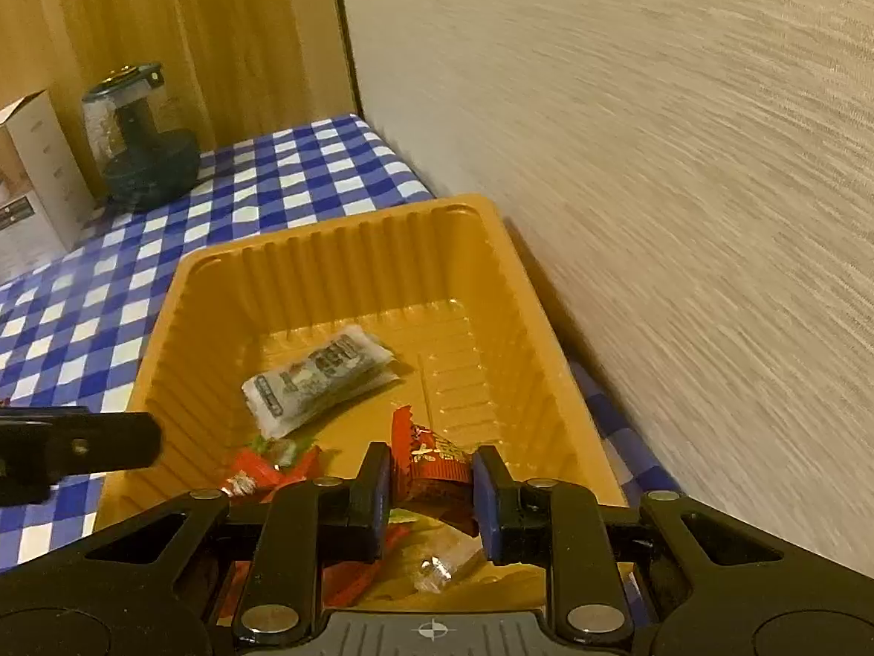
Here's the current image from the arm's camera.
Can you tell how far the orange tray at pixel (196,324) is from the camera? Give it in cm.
Its depth is about 32.9 cm.

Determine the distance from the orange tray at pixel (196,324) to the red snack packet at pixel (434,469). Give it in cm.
It comes to 24.6 cm.

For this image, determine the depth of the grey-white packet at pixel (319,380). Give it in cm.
Around 30.9 cm.

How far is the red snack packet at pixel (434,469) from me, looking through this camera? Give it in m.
Somewhere near 0.136 m.

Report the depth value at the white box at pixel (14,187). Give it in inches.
18.9 in.

